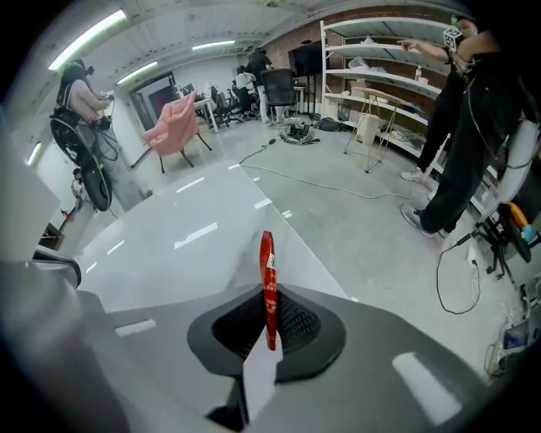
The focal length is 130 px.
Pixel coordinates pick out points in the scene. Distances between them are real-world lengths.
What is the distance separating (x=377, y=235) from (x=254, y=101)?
3.873m

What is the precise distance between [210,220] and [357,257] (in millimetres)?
638

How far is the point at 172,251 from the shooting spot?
0.490 ft

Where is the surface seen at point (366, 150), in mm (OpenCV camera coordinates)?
(1163, -847, 1223)

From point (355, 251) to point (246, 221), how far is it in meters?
0.605

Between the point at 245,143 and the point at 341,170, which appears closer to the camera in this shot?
the point at 341,170

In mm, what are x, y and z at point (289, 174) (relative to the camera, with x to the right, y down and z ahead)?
(152, -369, 984)

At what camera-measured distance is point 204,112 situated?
2.572m

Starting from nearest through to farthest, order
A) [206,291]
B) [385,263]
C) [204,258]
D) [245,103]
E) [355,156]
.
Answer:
[206,291] → [204,258] → [385,263] → [355,156] → [245,103]

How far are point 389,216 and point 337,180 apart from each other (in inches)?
17.52

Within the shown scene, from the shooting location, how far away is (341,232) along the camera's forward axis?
2.043 ft

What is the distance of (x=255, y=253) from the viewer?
13.8 cm

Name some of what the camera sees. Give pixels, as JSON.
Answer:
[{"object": "thin red packet", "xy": [268, 271]}]

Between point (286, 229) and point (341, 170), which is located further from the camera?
point (341, 170)

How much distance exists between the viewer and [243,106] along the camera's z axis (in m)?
2.712

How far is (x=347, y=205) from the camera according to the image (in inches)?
28.78

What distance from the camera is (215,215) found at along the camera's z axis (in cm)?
18.1

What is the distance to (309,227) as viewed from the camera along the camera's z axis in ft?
2.176
